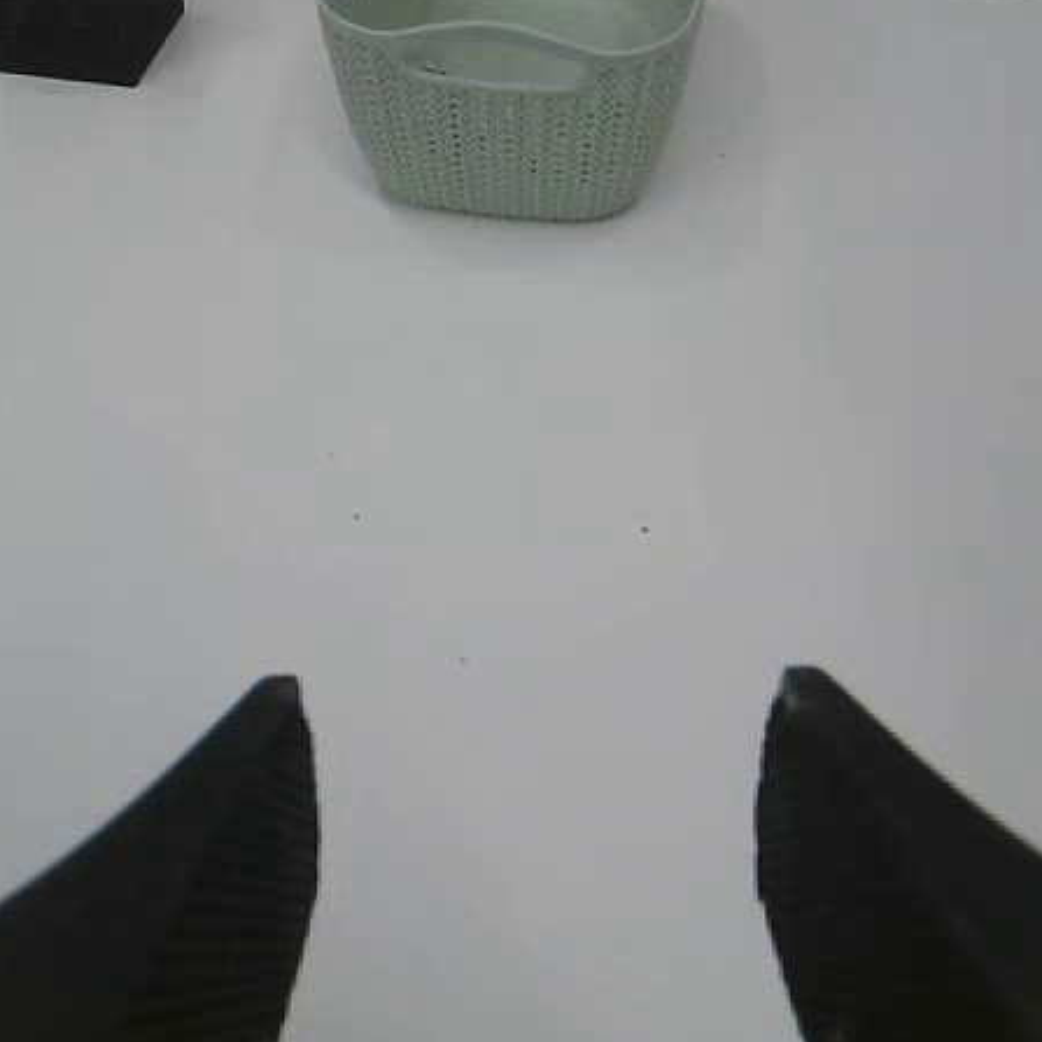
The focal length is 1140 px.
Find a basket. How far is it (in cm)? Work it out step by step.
Location: (504, 115)
Endpoints: (336, 86), (684, 86)
Span in the image = 684 − 336 = 348 px
Real span ≈ 13.7 cm
Distance = focal length × real span / span in the image = 1140 × 13.7 / 348 = 44.9 cm
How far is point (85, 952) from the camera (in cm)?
7.1
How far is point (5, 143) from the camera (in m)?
0.527
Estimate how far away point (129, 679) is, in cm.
36.5
